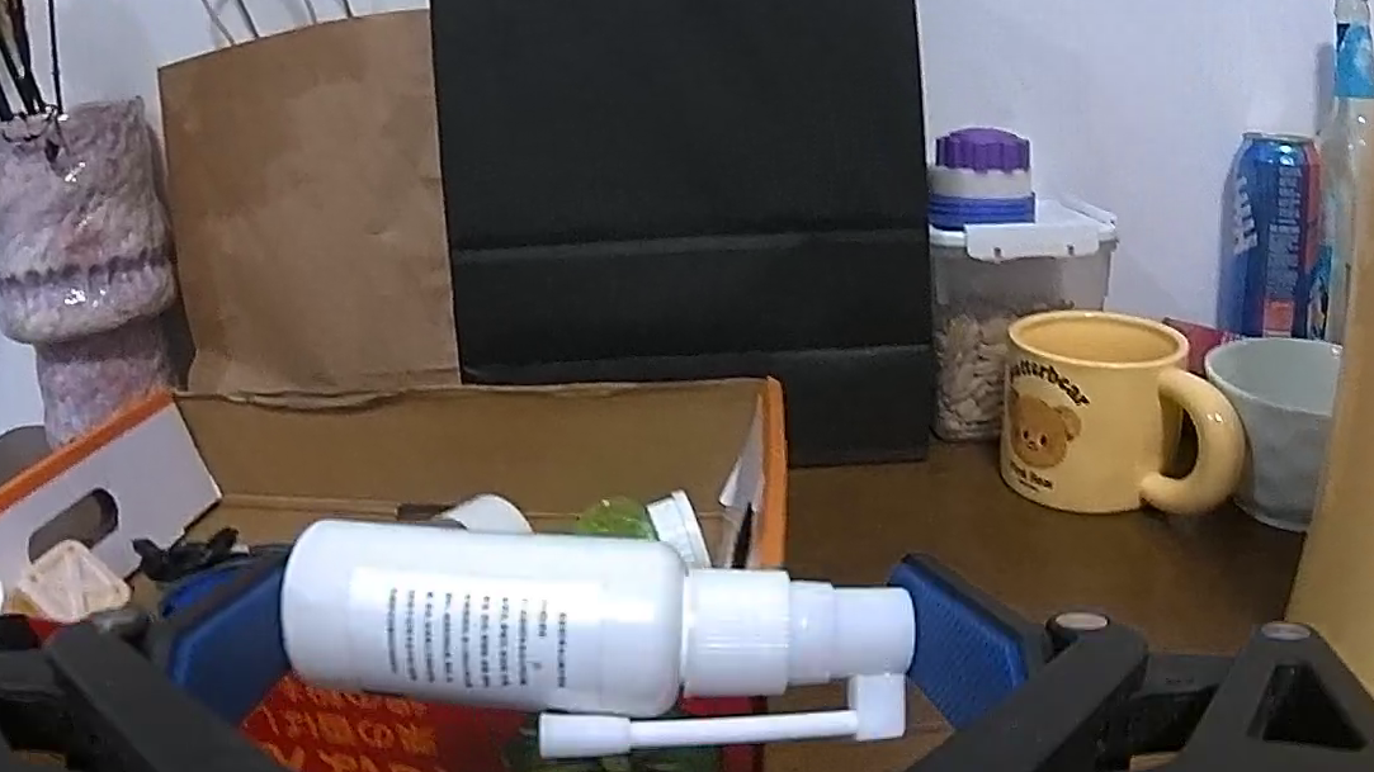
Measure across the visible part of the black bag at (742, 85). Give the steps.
True size ≈ 25.0 cm
Edge pixels: (438, 101), (918, 76)
Apparent size = √((918 − 438)² + (101 − 76)²) = 481 px
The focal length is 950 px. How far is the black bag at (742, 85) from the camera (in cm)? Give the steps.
Distance from the camera = focal length × true size / apparent size = 950 × 25.0 / 481 = 49.4 cm
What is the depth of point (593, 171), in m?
0.484
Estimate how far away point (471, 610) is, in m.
0.122
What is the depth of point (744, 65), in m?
0.459
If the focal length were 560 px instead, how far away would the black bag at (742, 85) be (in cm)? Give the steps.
Distance from the camera = focal length × true size / apparent size = 560 × 25.0 / 481 = 29.1 cm
